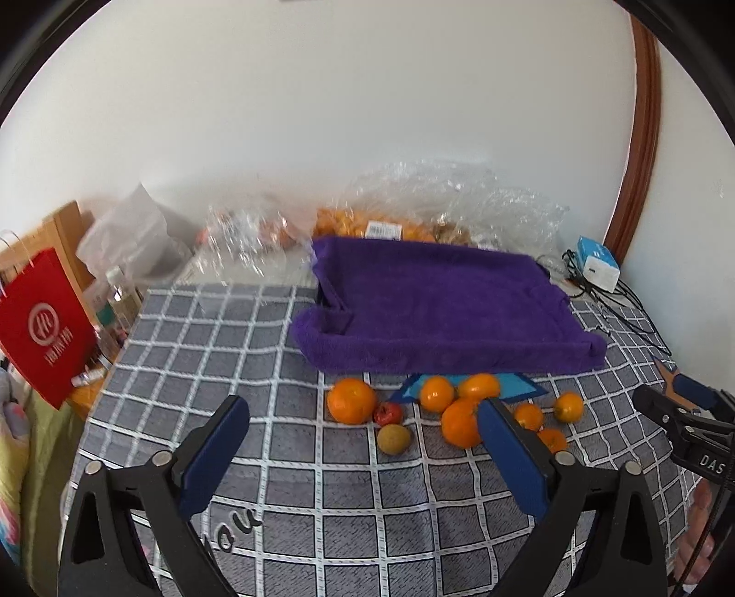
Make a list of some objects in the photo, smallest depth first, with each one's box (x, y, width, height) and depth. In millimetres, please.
1. orange fruit: [537, 428, 31, 26]; 183 mm
2. orange fruit: [441, 398, 40, 51]; 199 mm
3. orange fruit: [514, 403, 29, 29]; 205 mm
4. orange fruit: [327, 378, 50, 47]; 214 mm
5. orange fruit: [554, 392, 30, 31]; 215 mm
6. red apple: [373, 402, 30, 25]; 218 mm
7. orange fruit: [419, 376, 36, 37]; 227 mm
8. orange fruit: [457, 373, 44, 27]; 231 mm
9. purple towel: [293, 237, 313, 137]; 335 mm
10. clear plastic bag: [179, 197, 137, 89]; 365 mm
11. blue and white box: [577, 237, 43, 56]; 422 mm
12. clear plastic bag: [313, 161, 253, 96]; 466 mm

